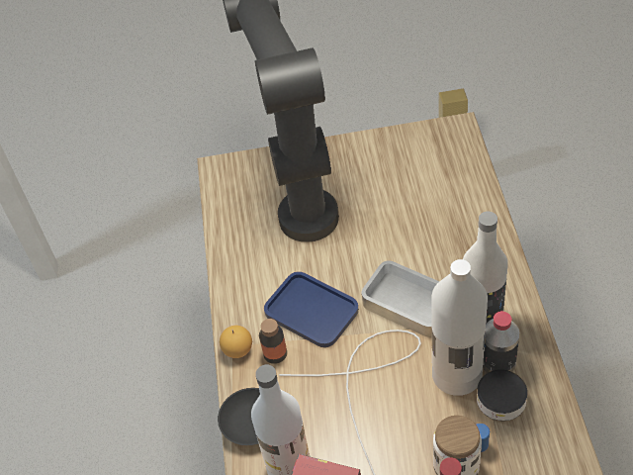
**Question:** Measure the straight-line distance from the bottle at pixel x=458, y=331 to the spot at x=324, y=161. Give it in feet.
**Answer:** 1.5ft

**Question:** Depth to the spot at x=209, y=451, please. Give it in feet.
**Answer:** 8.9ft

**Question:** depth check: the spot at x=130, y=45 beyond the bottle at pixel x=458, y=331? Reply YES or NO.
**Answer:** YES

